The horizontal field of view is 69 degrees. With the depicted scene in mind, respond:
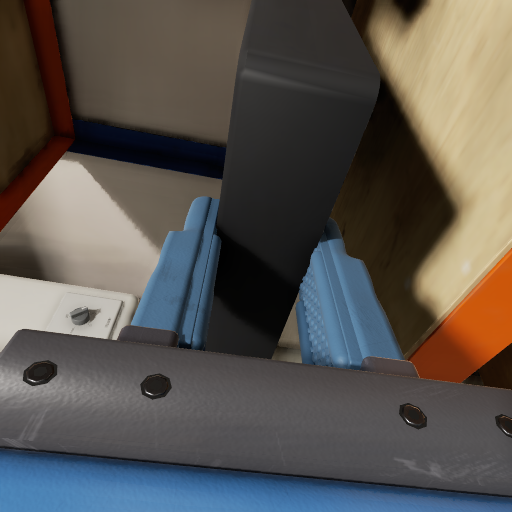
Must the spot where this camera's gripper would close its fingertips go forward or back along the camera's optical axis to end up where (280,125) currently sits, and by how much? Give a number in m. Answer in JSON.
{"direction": "back", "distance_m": 0.054}

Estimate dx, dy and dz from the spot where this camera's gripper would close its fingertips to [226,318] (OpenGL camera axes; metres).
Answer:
(-0.015, -0.036, -0.010)

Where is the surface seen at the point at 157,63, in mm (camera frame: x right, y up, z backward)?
(-141, 275, -532)

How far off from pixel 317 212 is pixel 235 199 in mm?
27

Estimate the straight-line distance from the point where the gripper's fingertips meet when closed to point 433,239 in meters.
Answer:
0.100

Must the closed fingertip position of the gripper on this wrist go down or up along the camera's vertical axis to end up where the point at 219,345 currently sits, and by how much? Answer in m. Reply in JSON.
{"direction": "down", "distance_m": 0.051}

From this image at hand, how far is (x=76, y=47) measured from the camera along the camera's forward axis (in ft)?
1.718

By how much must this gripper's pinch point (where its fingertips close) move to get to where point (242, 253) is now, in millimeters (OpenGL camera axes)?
(-7, -7, 19)

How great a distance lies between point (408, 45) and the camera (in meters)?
0.271

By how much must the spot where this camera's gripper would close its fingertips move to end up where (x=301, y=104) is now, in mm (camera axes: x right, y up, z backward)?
(10, 31, 58)

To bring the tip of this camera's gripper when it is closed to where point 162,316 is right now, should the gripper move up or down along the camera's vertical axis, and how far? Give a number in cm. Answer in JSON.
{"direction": "down", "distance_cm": 2.2}

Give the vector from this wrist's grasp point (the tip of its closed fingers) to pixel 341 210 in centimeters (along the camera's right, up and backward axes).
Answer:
(8.3, 3.7, -21.7)

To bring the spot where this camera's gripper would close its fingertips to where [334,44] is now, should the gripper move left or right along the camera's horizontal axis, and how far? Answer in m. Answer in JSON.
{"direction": "right", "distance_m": 0.020}

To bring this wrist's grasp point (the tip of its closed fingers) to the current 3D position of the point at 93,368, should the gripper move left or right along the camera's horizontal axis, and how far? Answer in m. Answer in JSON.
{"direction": "left", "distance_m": 0.028}

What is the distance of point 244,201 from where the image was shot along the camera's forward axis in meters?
0.118

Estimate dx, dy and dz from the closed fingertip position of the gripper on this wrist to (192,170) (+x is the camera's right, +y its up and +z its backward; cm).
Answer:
(-10.7, 13.3, -46.2)

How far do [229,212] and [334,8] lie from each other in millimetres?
89

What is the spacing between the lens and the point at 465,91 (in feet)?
0.618

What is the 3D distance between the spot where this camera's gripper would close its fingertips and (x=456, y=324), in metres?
0.105

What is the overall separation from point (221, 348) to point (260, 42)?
0.133 m
